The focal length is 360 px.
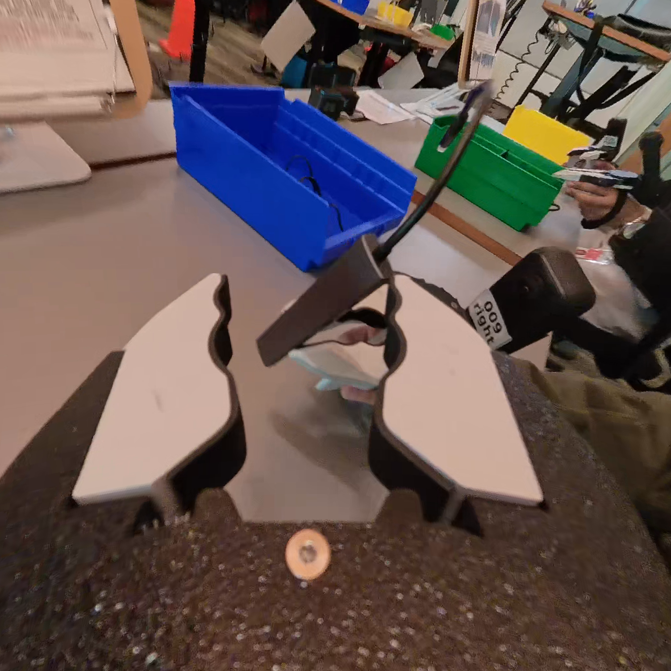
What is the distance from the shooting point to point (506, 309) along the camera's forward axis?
24.7cm

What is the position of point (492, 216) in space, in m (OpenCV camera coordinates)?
(0.329, -0.256, 0.766)

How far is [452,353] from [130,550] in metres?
0.075

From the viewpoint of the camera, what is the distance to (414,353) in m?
0.091

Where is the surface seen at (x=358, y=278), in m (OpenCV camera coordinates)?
(0.009, -0.026, 0.155)

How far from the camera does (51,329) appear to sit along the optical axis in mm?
275

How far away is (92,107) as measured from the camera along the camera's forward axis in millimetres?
316

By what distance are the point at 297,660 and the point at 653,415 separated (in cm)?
43.8

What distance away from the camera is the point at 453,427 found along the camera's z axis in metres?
0.075

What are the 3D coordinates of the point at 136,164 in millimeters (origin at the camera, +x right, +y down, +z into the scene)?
(-272, -236, 456)

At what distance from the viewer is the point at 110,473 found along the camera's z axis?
0.205ft

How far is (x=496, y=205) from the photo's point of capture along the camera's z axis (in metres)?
0.754

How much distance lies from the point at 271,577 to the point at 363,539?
1.3 cm

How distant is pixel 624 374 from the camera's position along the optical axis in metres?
1.088

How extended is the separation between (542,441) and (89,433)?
0.087 metres

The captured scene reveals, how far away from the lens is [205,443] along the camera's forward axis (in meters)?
0.068

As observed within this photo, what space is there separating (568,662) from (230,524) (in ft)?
0.143
